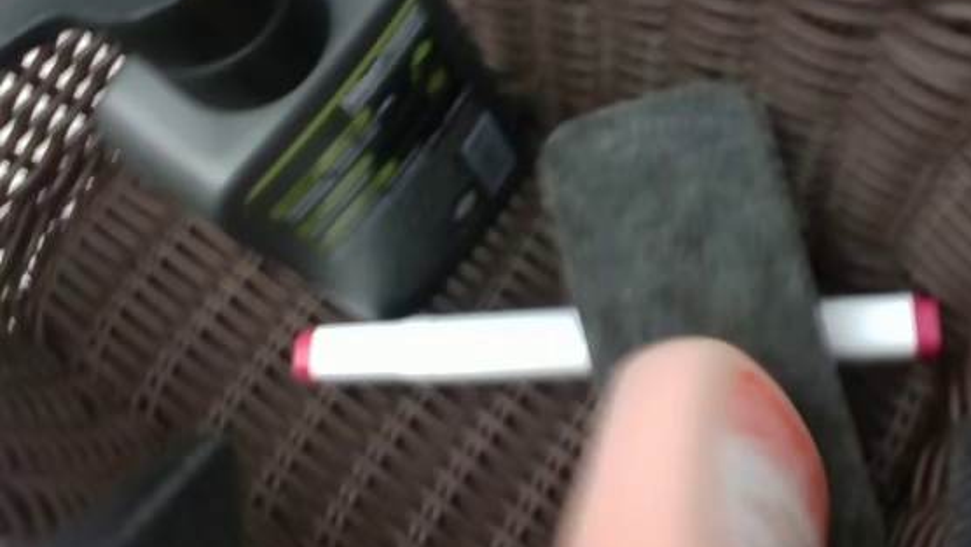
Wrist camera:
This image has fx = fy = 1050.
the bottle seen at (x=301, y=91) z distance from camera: 0.192 m
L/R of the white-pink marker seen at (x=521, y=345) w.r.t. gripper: left
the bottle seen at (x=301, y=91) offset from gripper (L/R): 0.050 m to the left
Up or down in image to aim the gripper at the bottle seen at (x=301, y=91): up
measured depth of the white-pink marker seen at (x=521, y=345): 0.265 m
